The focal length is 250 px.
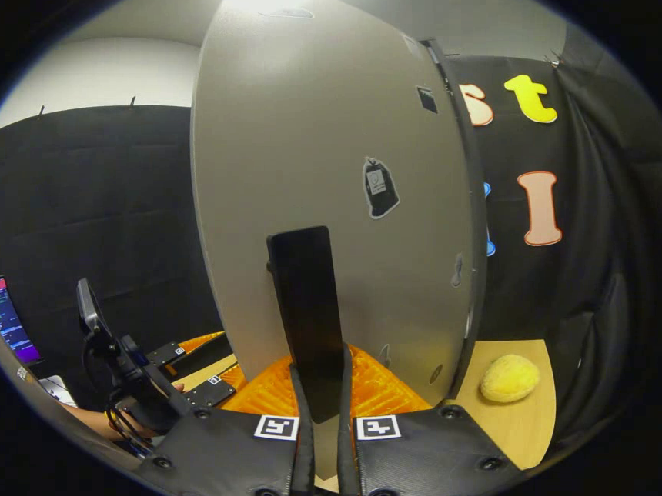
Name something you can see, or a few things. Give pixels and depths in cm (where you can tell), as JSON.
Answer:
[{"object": "table", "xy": [526, 424]}, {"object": "swung-out cabinet door", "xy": [325, 154], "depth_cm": 14.0}]

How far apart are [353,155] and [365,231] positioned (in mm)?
58

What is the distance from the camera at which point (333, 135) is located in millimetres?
142

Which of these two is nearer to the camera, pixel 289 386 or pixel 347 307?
pixel 289 386

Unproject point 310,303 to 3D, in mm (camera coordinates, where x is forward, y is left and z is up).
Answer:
(108, 9, -29)

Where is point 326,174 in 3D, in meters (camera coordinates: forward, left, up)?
(0.141, 0.002, 0.051)

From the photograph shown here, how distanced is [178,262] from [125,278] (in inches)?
13.65

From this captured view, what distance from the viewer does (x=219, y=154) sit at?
100 millimetres

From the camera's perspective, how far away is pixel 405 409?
0.072m

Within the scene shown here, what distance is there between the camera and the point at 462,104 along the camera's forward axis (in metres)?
0.269

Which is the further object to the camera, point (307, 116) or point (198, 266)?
point (198, 266)

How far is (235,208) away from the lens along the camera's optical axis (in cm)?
10.7

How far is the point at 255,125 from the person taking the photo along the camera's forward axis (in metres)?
0.111

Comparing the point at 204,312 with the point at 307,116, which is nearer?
the point at 307,116

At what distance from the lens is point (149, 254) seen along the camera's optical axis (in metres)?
1.081

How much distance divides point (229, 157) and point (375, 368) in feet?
0.452

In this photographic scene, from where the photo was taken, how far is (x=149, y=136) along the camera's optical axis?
0.913 metres

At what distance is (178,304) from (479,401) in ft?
4.618
